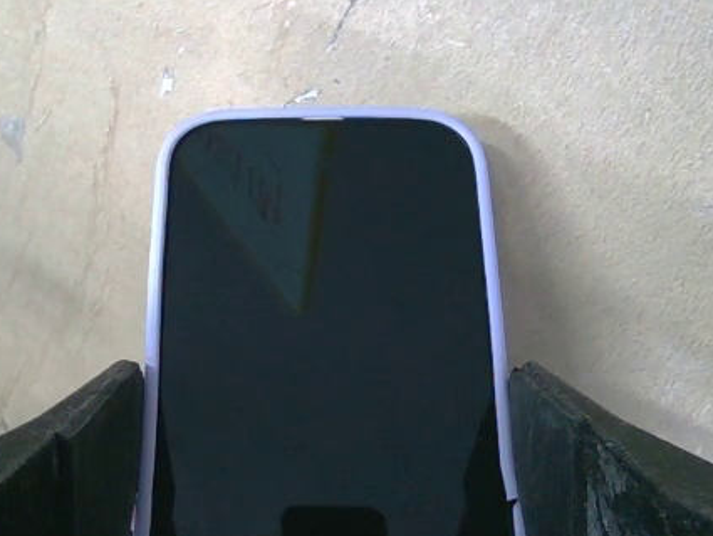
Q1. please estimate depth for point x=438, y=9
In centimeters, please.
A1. 18.5 cm

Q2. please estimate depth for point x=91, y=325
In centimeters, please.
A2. 28.3 cm

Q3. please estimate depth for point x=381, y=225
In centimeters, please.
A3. 16.1 cm

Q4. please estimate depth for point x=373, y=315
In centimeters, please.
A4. 15.3 cm

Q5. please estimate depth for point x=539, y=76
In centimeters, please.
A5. 17.7 cm

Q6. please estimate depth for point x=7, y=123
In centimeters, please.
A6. 27.8 cm

